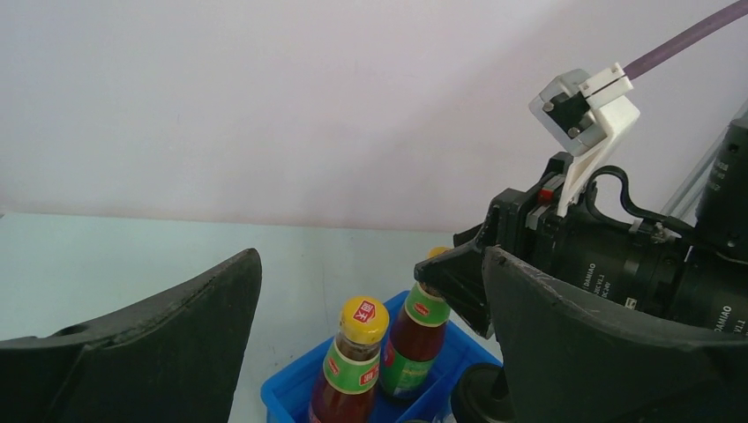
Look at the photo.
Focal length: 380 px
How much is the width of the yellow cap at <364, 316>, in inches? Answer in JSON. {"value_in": 1.2}
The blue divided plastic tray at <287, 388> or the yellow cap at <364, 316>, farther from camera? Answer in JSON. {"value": "blue divided plastic tray"}
